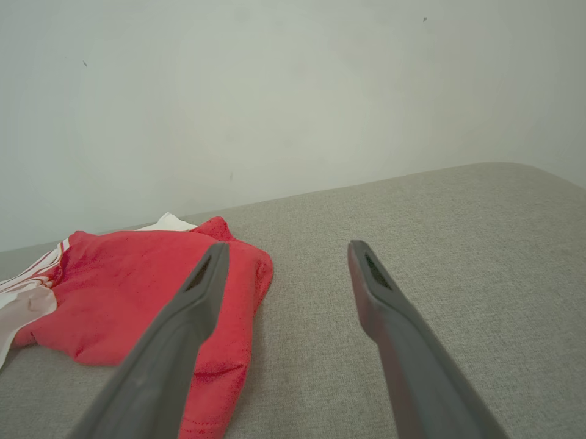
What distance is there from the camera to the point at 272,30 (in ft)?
1.570

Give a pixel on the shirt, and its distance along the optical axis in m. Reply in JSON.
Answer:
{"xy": [140, 286], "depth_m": 0.271}

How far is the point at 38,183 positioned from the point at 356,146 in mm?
638

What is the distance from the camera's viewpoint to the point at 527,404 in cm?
15.8

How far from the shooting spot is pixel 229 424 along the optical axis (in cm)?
17.8

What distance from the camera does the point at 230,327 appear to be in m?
0.193

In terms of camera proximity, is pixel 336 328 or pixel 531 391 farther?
pixel 336 328

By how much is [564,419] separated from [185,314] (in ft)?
0.665

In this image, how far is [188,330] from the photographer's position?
0.249 ft

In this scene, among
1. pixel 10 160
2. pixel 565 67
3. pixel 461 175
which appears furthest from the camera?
pixel 10 160

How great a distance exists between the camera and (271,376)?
0.198 m

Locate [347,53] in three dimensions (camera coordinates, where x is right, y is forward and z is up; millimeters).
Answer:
(90, 493, 277)

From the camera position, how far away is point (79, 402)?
20.6cm

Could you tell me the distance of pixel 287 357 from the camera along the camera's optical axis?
0.208 metres

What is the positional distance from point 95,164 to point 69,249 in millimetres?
296

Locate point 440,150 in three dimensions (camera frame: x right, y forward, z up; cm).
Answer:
(28.3, 56.8, 13.2)

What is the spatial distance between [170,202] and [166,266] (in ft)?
1.250

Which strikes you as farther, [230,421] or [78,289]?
[78,289]
